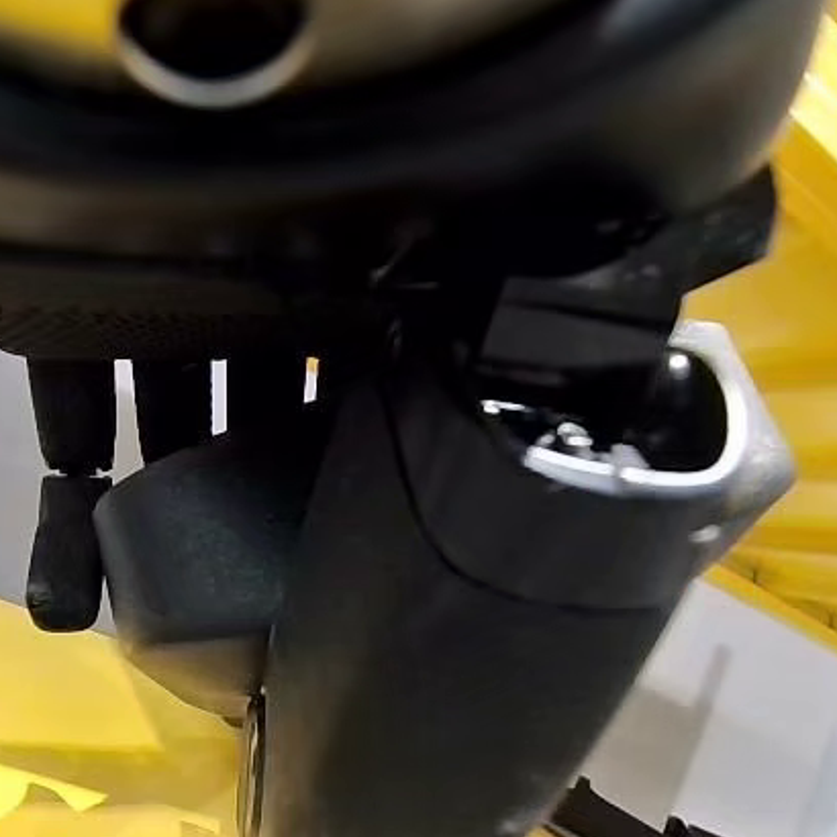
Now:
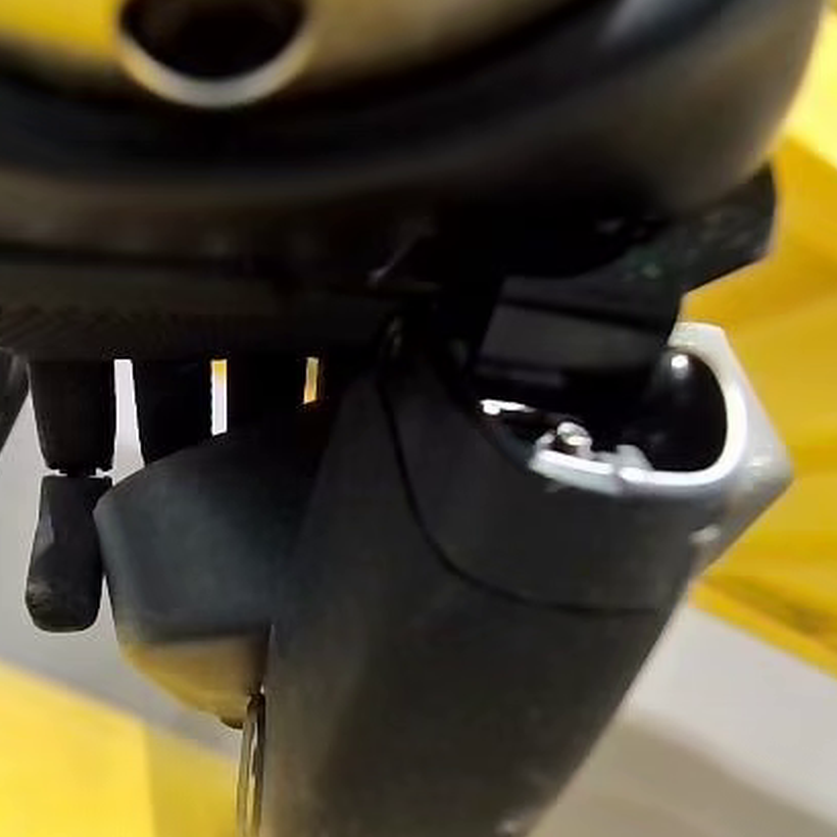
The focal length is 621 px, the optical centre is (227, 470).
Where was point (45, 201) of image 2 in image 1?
on the gripper
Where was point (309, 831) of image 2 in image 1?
on the gripper
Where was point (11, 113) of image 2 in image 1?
on the gripper
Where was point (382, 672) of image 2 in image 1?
on the gripper
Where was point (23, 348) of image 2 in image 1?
on the gripper
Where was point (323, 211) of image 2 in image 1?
on the gripper
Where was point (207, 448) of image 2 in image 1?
on the gripper
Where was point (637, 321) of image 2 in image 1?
on the gripper
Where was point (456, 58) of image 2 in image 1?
on the gripper
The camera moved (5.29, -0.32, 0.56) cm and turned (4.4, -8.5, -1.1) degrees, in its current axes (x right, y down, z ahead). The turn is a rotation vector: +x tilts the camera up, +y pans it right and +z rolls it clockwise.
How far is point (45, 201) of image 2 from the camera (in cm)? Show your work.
Same point in image 1: it moves with the camera, so can't triangulate
Depth: about 5.4 cm
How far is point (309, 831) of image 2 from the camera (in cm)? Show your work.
Same point in image 1: it moves with the camera, so can't triangulate
Depth: about 8.7 cm
